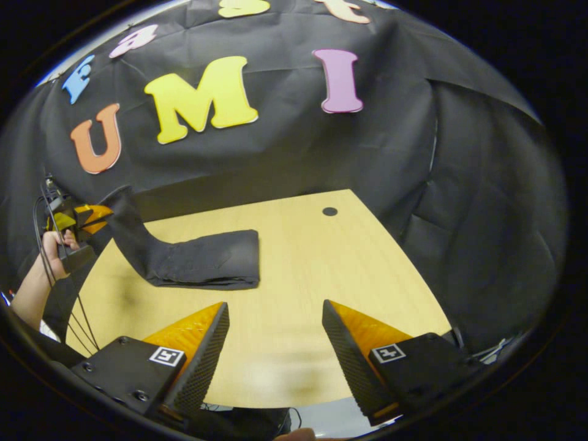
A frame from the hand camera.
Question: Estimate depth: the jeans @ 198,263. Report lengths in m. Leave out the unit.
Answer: 0.457

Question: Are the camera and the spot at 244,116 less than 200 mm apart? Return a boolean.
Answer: False

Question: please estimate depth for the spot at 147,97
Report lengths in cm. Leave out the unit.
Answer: 41.7

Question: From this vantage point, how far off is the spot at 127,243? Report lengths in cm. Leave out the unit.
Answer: 36.2

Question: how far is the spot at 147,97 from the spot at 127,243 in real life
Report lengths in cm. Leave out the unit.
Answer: 59.3

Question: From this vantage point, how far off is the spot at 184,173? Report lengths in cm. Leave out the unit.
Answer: 62.9

